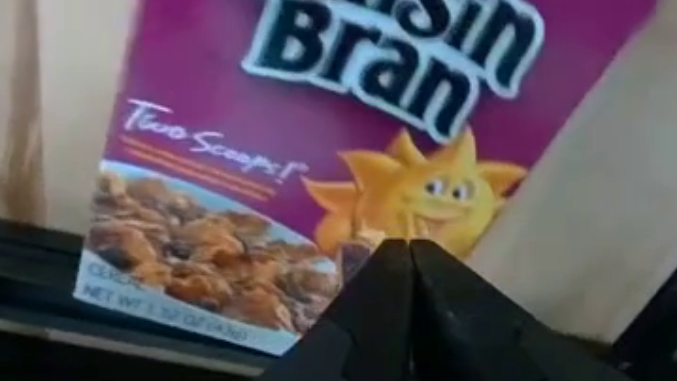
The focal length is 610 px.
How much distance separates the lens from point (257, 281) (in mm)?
143

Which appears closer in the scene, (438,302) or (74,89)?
(438,302)

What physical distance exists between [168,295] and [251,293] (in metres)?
0.020

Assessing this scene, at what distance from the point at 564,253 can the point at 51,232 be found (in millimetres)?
159

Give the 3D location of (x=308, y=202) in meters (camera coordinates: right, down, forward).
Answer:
(-0.006, 0.002, 0.127)

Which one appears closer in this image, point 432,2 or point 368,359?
point 368,359

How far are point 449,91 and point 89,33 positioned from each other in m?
0.092

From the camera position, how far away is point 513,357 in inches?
2.57

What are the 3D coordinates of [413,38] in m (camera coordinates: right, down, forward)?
(0.013, -0.027, 0.107)

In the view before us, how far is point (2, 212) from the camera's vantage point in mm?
188

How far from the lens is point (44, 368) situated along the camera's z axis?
7.59 inches

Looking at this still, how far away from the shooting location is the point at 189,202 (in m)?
0.129

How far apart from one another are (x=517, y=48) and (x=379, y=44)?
0.083 feet

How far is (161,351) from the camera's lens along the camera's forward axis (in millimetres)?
201

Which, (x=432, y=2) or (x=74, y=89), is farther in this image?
(x=74, y=89)

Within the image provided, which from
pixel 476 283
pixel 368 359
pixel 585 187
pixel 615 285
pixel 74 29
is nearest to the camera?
pixel 368 359

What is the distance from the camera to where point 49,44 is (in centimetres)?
15.2

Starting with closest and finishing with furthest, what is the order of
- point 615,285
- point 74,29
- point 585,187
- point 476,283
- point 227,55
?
point 476,283
point 227,55
point 74,29
point 585,187
point 615,285

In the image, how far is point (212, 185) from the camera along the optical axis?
0.126 metres

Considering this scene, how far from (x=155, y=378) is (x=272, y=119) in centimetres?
12.7

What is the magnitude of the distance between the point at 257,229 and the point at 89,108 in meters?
0.065

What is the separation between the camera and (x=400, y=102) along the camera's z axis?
0.114 m

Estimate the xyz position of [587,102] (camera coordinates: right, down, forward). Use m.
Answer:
(0.064, -0.023, 0.154)
